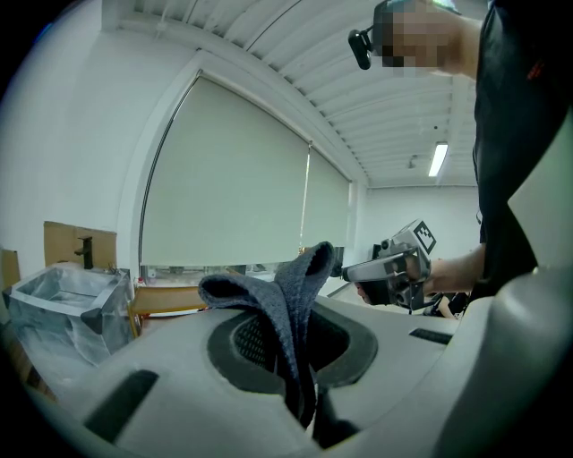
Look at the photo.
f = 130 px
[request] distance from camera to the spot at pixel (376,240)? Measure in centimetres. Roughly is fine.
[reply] approx. 320 centimetres
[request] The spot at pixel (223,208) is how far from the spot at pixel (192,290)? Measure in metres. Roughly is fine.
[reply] approx. 0.73 metres
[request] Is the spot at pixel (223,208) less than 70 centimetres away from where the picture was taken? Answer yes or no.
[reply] no
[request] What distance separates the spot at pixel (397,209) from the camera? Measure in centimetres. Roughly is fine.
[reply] approx. 293 centimetres
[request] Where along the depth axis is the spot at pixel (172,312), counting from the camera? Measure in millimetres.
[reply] approx. 499 millimetres
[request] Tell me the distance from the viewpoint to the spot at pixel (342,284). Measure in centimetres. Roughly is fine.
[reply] approx. 266 centimetres
